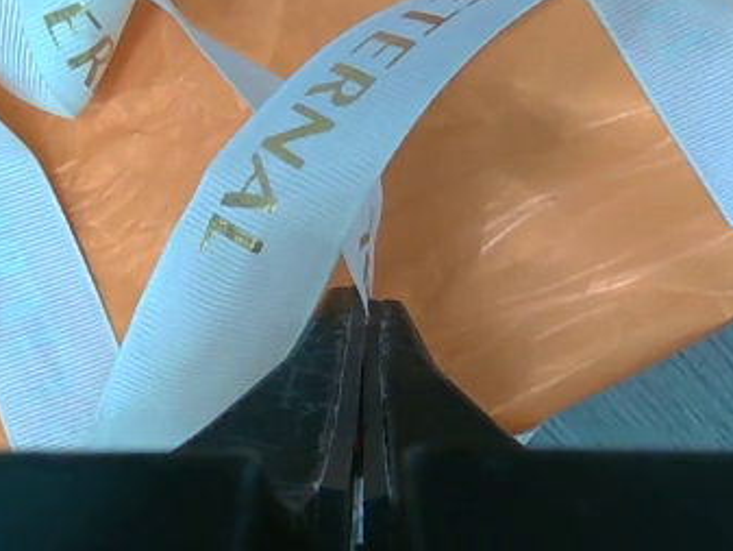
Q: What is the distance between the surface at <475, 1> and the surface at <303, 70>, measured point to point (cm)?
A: 2.9
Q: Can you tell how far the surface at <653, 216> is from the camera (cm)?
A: 16.9
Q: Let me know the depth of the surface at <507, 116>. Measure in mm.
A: 166
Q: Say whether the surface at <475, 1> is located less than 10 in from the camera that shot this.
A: yes
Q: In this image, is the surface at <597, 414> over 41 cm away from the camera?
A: no
